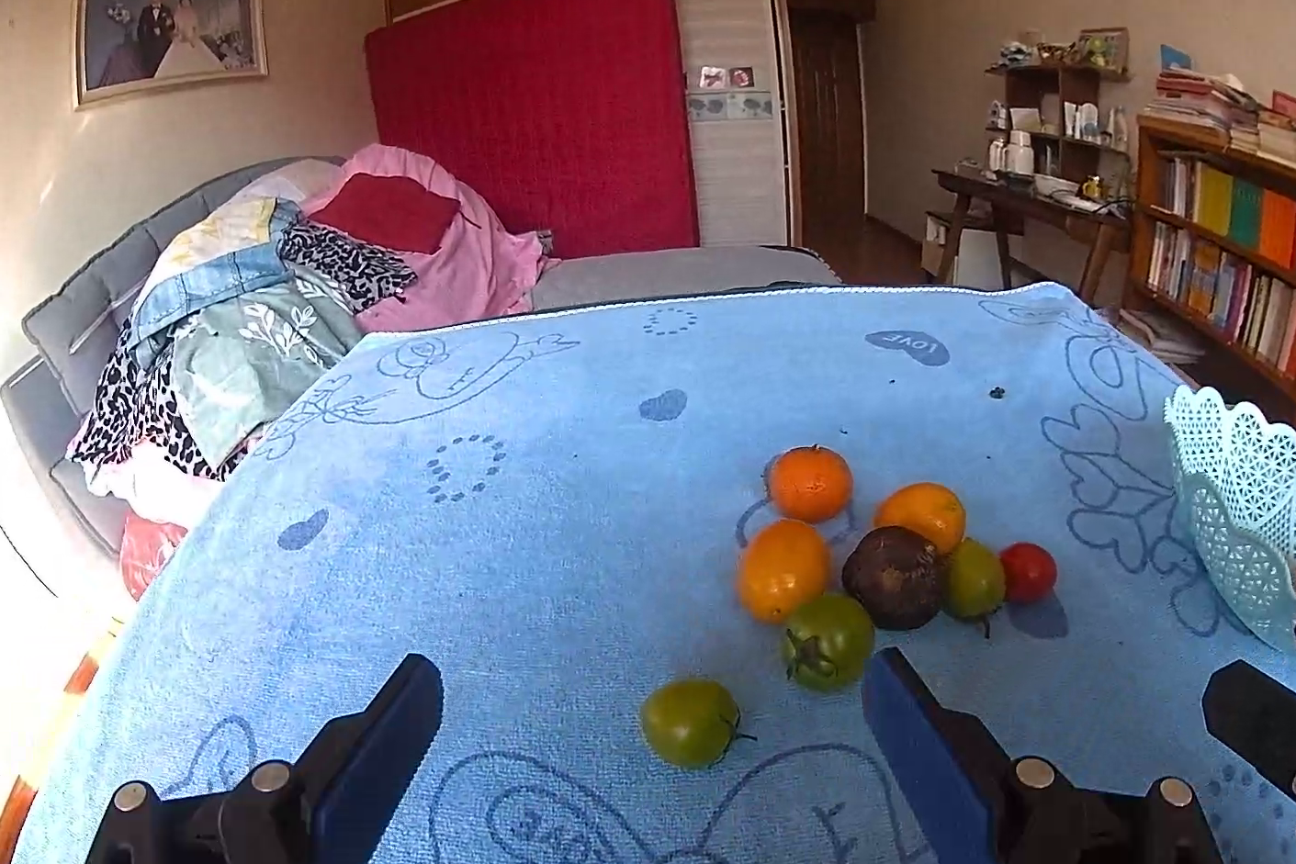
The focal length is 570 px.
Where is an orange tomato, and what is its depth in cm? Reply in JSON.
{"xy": [787, 559], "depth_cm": 20.5}
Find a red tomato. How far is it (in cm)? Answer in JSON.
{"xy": [1027, 563], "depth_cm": 19.3}
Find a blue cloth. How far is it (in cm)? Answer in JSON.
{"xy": [532, 505], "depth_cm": 28.6}
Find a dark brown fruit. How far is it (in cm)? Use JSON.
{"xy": [895, 572], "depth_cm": 19.7}
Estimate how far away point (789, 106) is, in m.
2.67
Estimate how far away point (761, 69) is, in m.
2.54
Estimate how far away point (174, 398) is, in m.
0.73
